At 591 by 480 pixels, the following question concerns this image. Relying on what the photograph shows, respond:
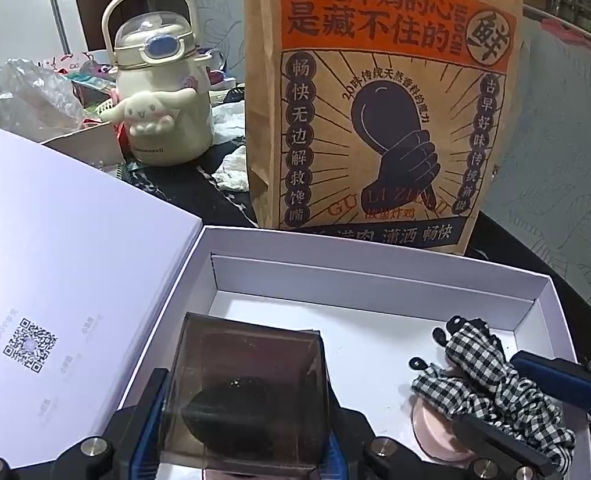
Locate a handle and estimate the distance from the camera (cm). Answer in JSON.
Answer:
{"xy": [192, 6], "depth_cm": 29.7}

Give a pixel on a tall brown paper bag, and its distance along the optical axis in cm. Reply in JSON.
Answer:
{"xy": [382, 85], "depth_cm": 16.6}

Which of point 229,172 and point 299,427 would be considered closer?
point 299,427

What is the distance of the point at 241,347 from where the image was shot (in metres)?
0.097

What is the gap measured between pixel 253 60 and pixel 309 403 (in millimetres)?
155

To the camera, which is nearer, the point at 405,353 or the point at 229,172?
the point at 405,353

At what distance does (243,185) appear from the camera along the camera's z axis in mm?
326

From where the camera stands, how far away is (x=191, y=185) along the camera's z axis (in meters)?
0.335

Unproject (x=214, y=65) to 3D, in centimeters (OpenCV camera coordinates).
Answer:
(-13.5, -32.6, 59.0)

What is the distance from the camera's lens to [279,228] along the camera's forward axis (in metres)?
0.204

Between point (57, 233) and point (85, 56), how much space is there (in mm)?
647

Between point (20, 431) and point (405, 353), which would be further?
point (405, 353)

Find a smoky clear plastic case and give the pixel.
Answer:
(249,392)

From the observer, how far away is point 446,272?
0.197 meters

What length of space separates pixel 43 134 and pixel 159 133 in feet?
0.359

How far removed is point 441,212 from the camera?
22.3 cm

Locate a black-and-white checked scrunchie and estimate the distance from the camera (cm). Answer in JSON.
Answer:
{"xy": [486, 381], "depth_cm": 14.0}

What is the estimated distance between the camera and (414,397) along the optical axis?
18.2 cm

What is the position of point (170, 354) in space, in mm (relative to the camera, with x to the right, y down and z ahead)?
(-61, 56, 163)

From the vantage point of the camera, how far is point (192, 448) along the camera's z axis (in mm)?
72

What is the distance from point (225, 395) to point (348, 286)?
14.2 centimetres

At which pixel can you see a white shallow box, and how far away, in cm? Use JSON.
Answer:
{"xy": [382, 265], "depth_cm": 20.2}
